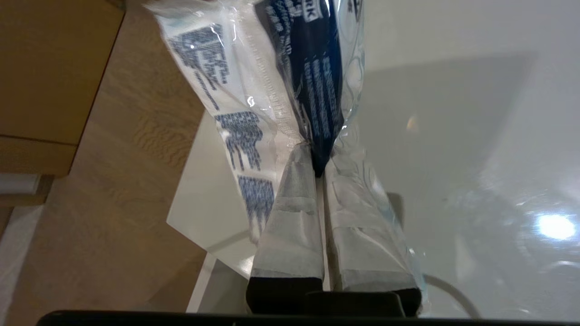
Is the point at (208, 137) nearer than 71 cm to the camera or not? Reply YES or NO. YES.
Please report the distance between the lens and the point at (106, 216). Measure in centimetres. 130.4 cm.
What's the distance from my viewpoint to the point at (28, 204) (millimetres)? 1463 mm.
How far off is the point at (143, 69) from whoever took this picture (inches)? 50.3 in.
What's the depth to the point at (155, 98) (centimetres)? 122.8 cm.
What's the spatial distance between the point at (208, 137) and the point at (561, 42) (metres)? 0.273 m.
